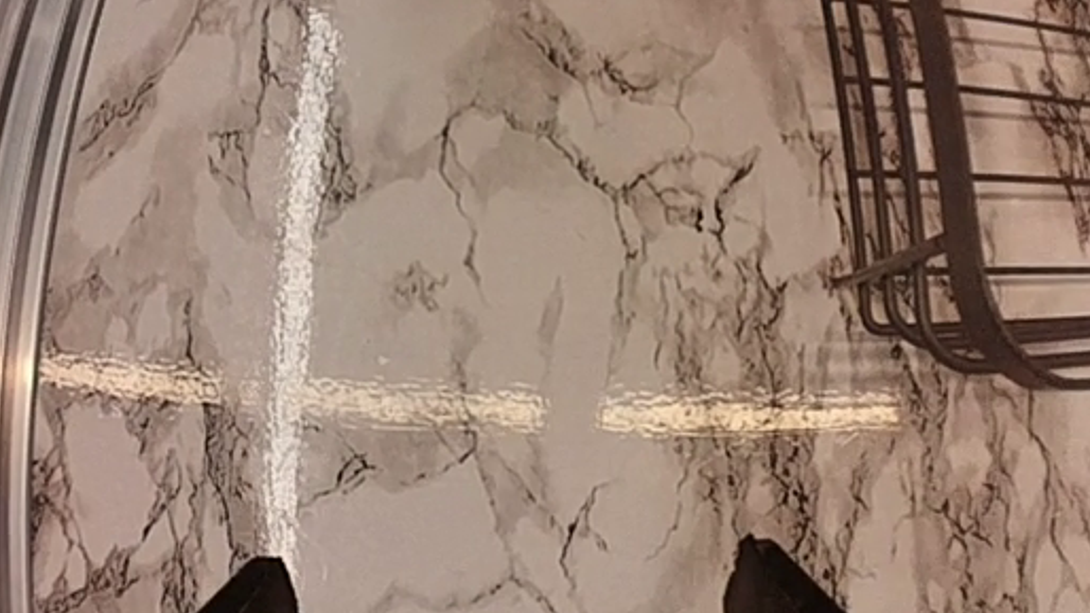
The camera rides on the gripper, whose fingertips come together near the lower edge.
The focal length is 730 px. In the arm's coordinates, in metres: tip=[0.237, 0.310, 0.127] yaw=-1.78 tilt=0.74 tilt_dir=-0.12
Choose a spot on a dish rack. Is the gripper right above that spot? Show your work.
Dish rack: at (1010, 37)
Spot straight below the gripper: (536, 505)
Error right in the picture ≈ 0.186 m
Error up in the picture ≈ 0.154 m
Picture right, in the arm's axes = (cos(yaw), sin(yaw)) = (cos(-1.78), sin(-1.78)) = (-0.208, -0.978)
Picture up, in the arm's axes = (-sin(yaw), cos(yaw)) = (0.978, -0.208)
Move = error right × picture right + error up × picture up = 0.186 × (-0.208, -0.978) + 0.154 × (0.978, -0.208) = (0.112, -0.214) m
Target = tip + move = (0.237, 0.310) + (0.112, -0.214) = (0.349, 0.096) m
Distance to move = √(0.112² + (-0.214)²) = 0.242 m
Lined up (within 0.02 m)? 0.242 ≥ 0.02, so no
